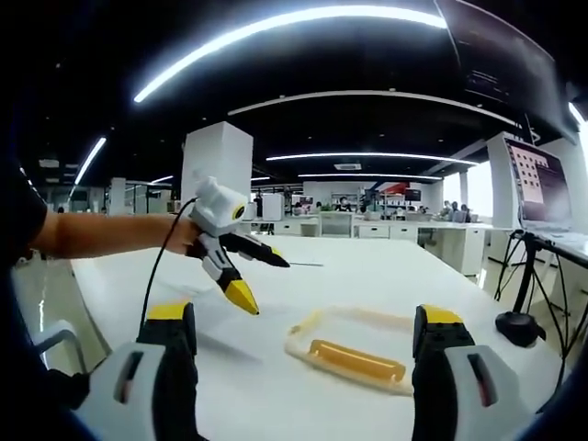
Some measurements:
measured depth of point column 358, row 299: 371 millimetres
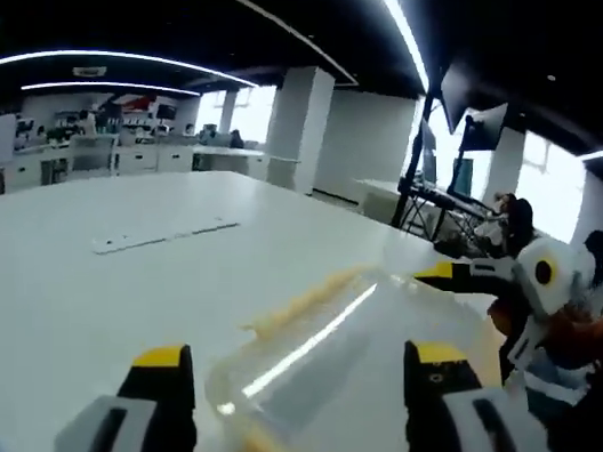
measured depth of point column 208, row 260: 327 millimetres
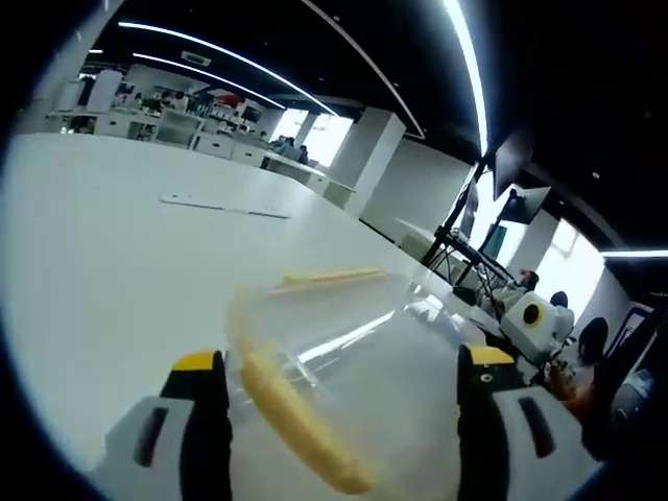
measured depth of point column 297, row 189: 924 millimetres
